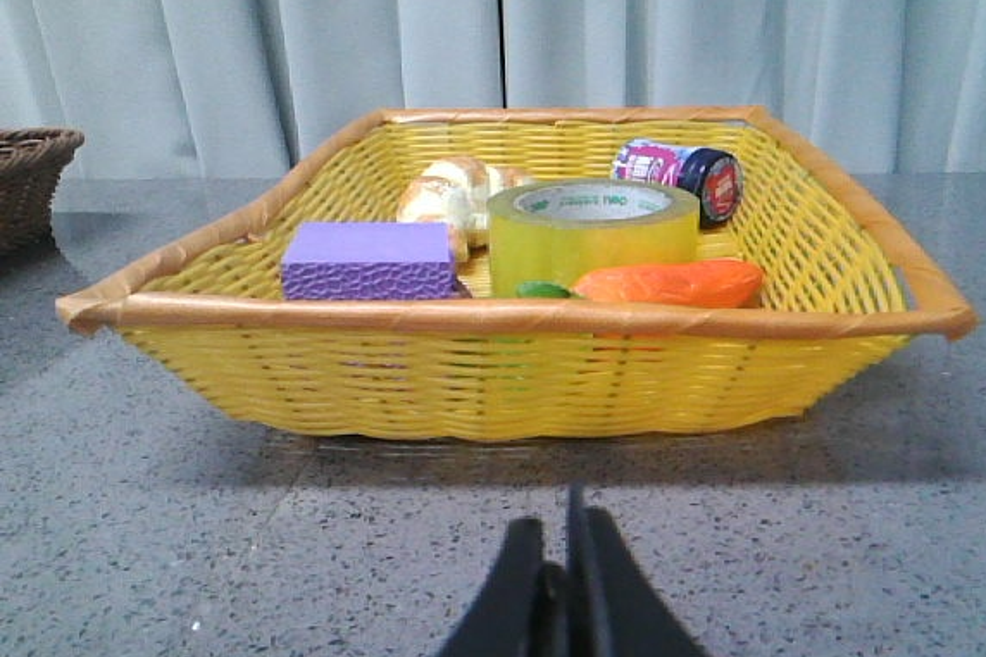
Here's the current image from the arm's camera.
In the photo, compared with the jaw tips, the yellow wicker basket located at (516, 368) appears higher.
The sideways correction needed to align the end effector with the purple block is 68 mm to the left.
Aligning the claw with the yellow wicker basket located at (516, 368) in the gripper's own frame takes 14 mm to the left and 34 mm down.
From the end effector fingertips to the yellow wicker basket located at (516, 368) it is 165 mm.
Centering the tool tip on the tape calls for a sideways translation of 17 mm to the right.
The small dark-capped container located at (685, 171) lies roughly 449 mm from the fingertips.
